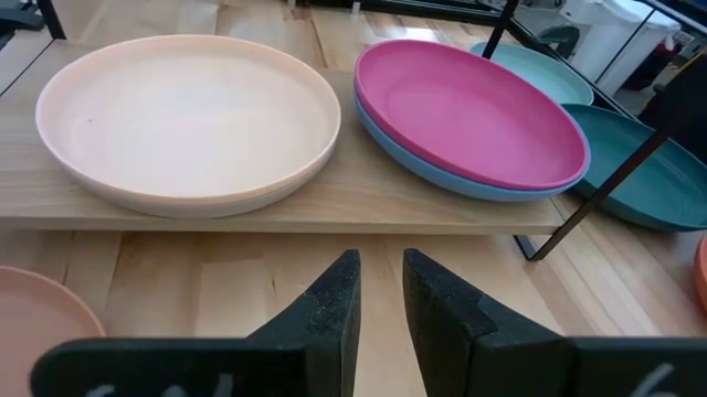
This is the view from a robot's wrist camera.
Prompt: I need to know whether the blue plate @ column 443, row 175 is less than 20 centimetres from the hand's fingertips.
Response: Yes

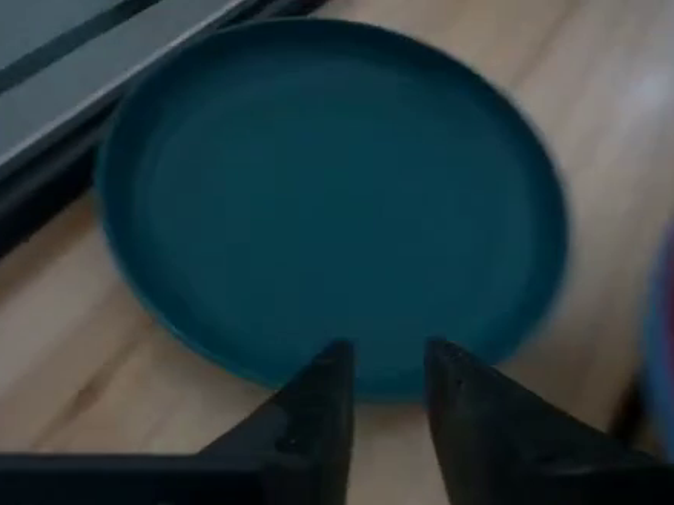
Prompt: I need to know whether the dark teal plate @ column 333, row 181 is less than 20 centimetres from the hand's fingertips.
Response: Yes

